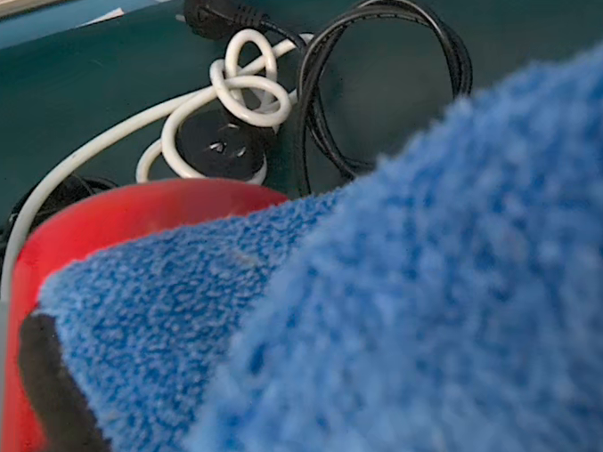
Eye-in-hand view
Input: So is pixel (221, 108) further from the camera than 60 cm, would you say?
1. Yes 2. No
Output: 2. No
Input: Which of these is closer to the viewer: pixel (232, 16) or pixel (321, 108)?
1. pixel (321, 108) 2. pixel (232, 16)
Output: 1. pixel (321, 108)
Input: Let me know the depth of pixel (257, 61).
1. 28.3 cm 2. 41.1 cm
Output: 2. 41.1 cm
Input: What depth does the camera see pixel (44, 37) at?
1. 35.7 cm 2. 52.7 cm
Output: 2. 52.7 cm
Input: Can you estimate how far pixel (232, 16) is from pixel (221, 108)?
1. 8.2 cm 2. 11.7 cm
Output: 1. 8.2 cm
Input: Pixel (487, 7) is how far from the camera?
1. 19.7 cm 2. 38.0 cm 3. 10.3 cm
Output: 2. 38.0 cm
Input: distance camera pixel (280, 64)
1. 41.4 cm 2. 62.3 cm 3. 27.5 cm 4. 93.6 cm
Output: 1. 41.4 cm
